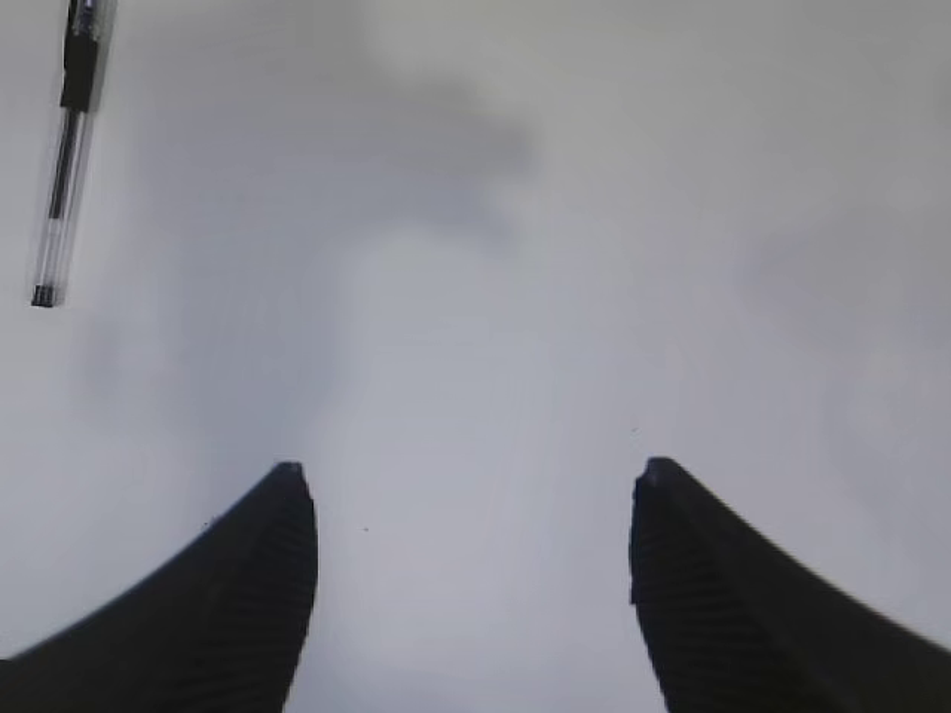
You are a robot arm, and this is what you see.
1. The pen, left or right of the fingertips, and how much? (Unit: inches) Reply in plain English.
The left/right gap between the gripper fingers and the pen measures 6 inches to the left.
2. How far in front of the tool tip does the pen sit along the gripper's pointing direction, ignoring sideways offset? (Unit: inches) Reply in plain English.
The approach-axis offset between the TCP and the pen is 9 inches.
3. How far is the pen displaced vertically from the end effector's aim, in the end effector frame? (Unit: inches) Reply in plain English.
Relative to where the jaws point in the wrist view, the pen is 2 inches up.
